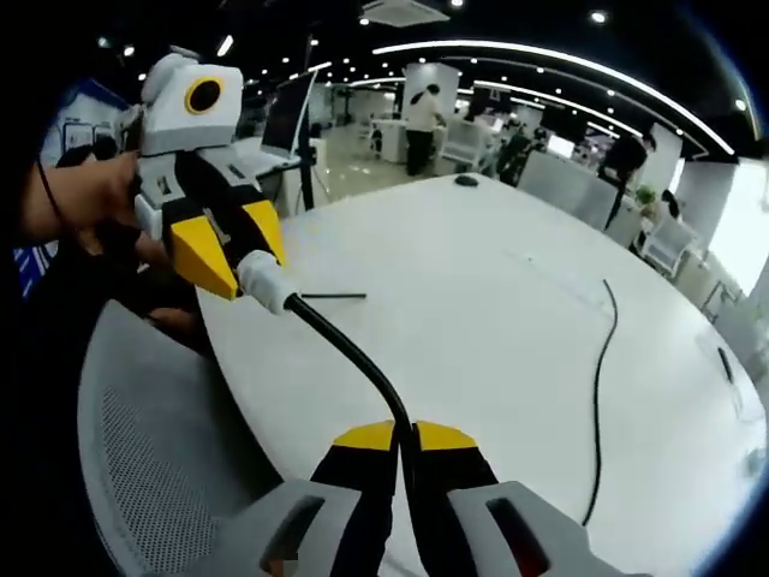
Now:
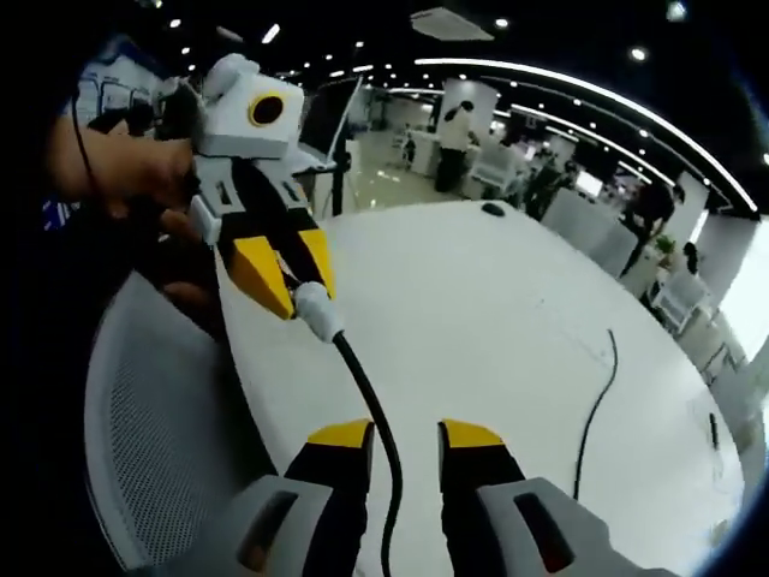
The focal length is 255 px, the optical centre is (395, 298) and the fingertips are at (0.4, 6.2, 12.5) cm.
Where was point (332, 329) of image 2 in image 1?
[281, 295]
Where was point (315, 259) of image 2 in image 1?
[262, 230]
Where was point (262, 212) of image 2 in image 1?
[203, 194]
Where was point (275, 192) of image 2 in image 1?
[219, 175]
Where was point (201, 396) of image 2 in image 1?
[197, 416]
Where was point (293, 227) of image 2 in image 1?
[237, 203]
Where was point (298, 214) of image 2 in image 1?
[242, 190]
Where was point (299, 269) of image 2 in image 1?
[244, 243]
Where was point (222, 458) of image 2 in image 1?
[227, 476]
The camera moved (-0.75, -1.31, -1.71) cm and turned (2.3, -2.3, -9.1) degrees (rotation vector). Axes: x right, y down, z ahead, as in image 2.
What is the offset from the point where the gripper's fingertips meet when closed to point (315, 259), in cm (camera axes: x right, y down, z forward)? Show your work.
Same point in image 1: (262, 230)
Lens distortion: too large to triangulate
Depth by eye ≈ 14.1 cm
Right of the camera ≈ -4.6 cm
Down from the camera ≈ -2.3 cm
Offset = (right, down, depth) − fingertips = (-4.6, -2.3, 14.1) − (0.4, 6.2, 12.5) = (-5.0, -8.5, 1.6) cm
Would the fingertips close on that exact spot? no
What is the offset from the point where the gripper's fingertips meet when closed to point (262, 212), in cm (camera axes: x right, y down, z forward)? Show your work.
Same point in image 1: (203, 194)
Lens distortion: too large to triangulate
Depth by eye ≈ 14.6 cm
Right of the camera ≈ -8.8 cm
Down from the camera ≈ -5.7 cm
Offset = (right, down, depth) − fingertips = (-8.8, -5.7, 14.6) − (0.4, 6.2, 12.5) = (-9.2, -11.9, 2.1) cm
Would the fingertips close on that exact spot? no
